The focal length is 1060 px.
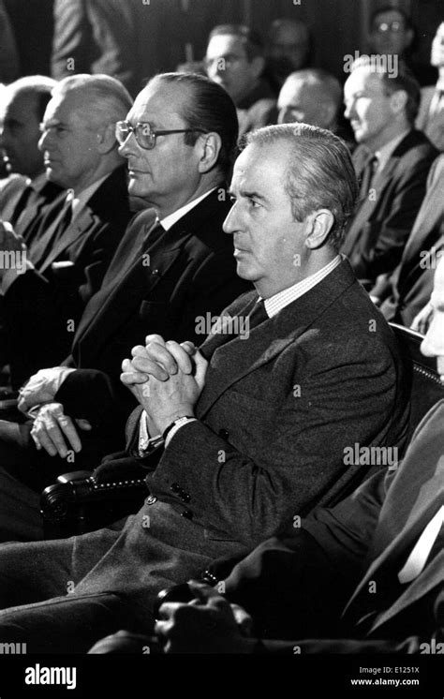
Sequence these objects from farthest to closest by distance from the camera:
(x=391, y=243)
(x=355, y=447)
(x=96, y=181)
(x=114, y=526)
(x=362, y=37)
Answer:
(x=362, y=37) → (x=391, y=243) → (x=96, y=181) → (x=114, y=526) → (x=355, y=447)

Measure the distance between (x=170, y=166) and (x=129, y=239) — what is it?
382mm

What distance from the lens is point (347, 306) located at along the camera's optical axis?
2285 mm

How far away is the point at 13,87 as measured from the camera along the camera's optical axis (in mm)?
4352

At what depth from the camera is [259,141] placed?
2330 mm

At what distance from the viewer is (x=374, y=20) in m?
5.89

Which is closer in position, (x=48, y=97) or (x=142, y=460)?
(x=142, y=460)

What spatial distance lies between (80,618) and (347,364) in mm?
770

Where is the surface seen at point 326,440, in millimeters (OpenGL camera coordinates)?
(214, -187, -2166)

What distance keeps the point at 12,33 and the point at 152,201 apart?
100 inches

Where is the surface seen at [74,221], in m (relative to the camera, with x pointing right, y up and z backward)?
(-0.51, 0.44, -3.65)

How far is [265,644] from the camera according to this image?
209cm

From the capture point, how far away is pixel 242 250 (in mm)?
2373

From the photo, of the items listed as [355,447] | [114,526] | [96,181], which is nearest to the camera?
[355,447]

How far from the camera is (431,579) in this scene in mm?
1981

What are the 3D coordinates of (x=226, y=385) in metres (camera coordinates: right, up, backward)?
(0.01, -0.08, -2.36)

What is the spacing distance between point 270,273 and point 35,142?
2.27 m

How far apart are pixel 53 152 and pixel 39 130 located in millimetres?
567

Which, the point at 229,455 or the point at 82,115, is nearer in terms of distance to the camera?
the point at 229,455

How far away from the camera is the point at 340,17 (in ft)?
22.0

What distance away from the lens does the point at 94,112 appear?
3701 mm

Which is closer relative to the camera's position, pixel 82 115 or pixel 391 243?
pixel 82 115

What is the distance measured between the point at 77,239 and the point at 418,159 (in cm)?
207
